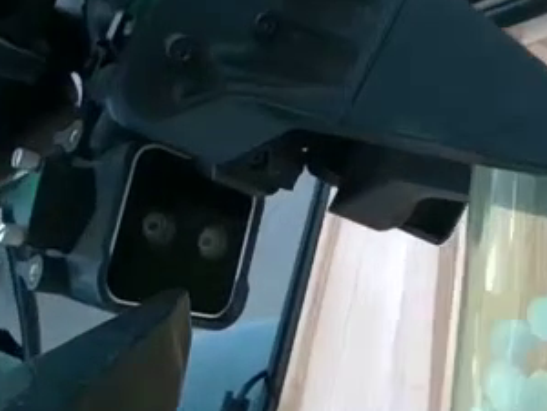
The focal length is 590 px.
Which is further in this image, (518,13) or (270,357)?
(518,13)

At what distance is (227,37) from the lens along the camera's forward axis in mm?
115

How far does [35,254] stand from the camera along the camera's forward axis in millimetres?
158

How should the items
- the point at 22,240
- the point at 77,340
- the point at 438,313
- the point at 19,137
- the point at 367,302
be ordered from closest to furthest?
the point at 77,340
the point at 22,240
the point at 19,137
the point at 438,313
the point at 367,302

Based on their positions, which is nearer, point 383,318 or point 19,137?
point 19,137

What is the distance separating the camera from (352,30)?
10.4 cm

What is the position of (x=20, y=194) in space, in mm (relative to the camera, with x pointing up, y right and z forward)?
(3, -66, 162)

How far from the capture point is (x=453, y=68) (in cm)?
9.3

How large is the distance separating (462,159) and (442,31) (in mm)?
21

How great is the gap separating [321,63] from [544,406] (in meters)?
0.070

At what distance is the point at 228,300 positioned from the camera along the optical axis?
0.589 ft

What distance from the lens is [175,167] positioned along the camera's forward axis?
166mm

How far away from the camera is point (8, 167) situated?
6.90 inches

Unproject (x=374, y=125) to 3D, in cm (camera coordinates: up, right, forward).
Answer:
(1.4, 1.7, 10.0)

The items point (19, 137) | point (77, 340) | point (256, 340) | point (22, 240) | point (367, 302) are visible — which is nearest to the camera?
point (77, 340)

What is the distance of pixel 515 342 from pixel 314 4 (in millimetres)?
70

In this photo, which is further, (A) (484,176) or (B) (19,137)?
(B) (19,137)

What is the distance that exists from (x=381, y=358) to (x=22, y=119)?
32.3cm

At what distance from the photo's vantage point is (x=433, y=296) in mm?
432

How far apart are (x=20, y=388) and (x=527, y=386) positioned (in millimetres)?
76

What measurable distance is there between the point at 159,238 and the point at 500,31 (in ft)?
0.350

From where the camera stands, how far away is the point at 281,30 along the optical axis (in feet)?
0.373

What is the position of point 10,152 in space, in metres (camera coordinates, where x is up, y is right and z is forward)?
(0.015, -0.075, 0.178)
